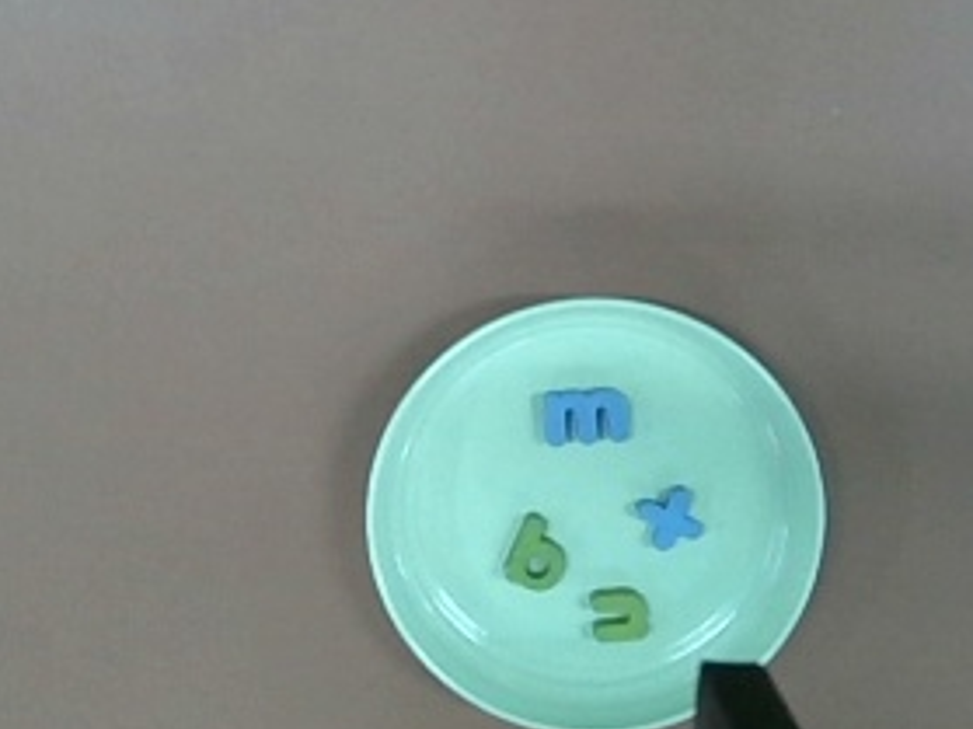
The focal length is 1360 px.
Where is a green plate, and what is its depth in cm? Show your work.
Location: (598, 500)
Edge pixels: (367, 517), (824, 517)
Span in the image = 824 − 367 = 457 px
Real span ≈ 19.9 cm
Distance from the camera = focal length × real span / span in the image = 1360 × 19.9 / 457 = 59.2 cm
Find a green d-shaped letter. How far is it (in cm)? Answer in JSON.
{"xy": [535, 559], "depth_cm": 61.2}
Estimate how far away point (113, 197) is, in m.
0.61
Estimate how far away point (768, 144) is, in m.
0.59
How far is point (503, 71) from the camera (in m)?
0.59
